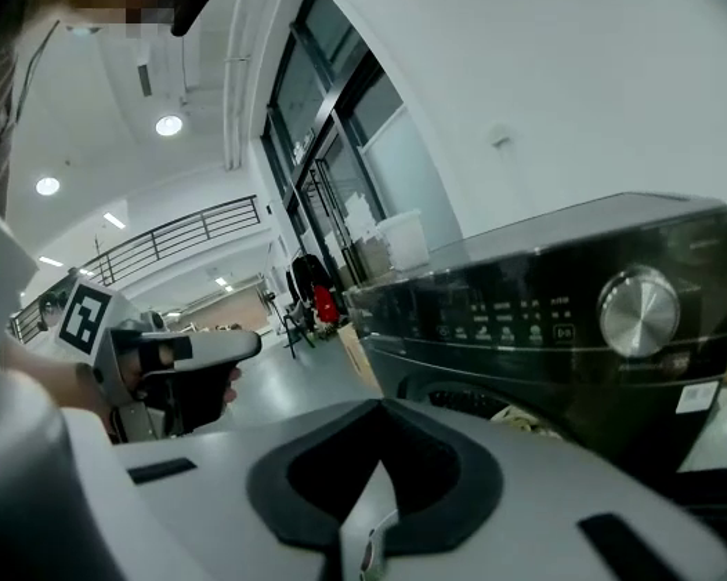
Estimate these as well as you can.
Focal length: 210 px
Check which of the point at 325,344 and the point at 382,191 is farther from the camera.
The point at 325,344.
What's the camera's distance to the point at 278,297?
~4.32 metres.
How far away does the point at 503,340 sit from the point where this was shot?
~0.18 metres.
The point at 281,331 or the point at 313,240: which one is nearer the camera?
The point at 313,240.
Camera distance of the point at 210,142?
~3.61 metres.
Taking depth into account, what's the distance between the point at 210,142 and the point at 382,191?
~4.71 metres.
